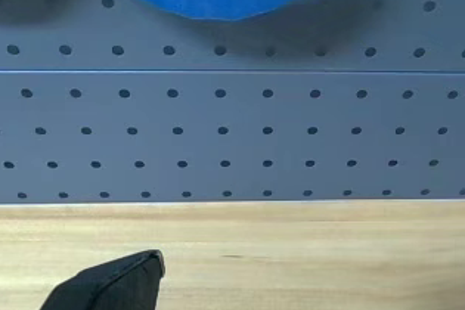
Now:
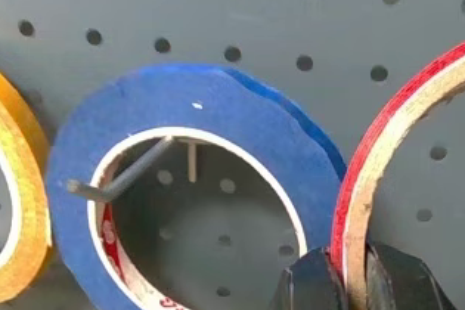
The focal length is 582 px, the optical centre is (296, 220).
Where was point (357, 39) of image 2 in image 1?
out of view
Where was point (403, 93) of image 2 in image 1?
out of view
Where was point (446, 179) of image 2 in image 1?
out of view
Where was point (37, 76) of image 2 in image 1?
out of view
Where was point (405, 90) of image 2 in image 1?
out of view
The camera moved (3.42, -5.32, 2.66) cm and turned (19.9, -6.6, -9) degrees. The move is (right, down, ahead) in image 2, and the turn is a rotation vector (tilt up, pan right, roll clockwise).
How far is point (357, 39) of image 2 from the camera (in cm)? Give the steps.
Match in image 1: out of view, so can't triangulate
Depth by eye ~ 17.6 cm
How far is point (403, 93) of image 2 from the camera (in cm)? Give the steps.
Match in image 1: out of view, so can't triangulate
Depth by eye ~ 8.9 cm
